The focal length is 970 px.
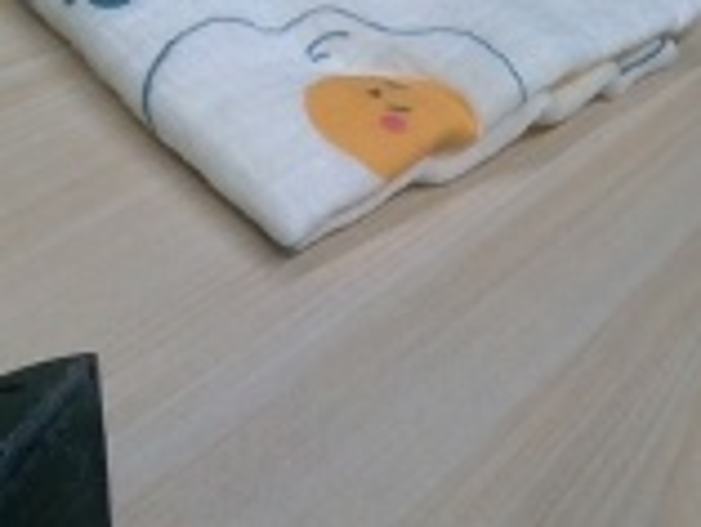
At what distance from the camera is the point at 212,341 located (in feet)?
0.548

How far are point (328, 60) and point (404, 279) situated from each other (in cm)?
5.5

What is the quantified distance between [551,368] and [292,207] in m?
0.056

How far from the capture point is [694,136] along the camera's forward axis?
0.239 meters

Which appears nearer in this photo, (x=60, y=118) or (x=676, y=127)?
(x=60, y=118)

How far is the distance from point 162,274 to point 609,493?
8.7cm

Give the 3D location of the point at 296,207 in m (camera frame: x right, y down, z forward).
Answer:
(-0.010, -0.010, 0.179)

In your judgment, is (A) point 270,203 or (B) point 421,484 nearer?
(B) point 421,484

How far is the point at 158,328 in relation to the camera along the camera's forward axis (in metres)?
0.167

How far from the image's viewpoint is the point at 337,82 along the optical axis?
203mm

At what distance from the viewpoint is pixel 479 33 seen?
0.217m

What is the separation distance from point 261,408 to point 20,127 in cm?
7.9

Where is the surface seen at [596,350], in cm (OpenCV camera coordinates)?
(4.7, 1.7, 18.3)

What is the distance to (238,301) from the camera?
0.572ft

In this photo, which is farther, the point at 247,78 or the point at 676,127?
the point at 676,127

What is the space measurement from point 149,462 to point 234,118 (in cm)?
7.1

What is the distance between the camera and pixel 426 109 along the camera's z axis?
0.199 meters

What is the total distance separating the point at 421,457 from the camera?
0.520 feet

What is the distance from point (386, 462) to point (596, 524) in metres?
0.036

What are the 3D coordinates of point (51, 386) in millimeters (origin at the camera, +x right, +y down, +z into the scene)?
(-26, 11, 86)

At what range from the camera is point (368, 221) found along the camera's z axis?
195mm

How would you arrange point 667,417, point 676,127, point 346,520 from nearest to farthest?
point 346,520, point 667,417, point 676,127

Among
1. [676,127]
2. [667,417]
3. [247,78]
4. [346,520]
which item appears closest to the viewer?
[346,520]
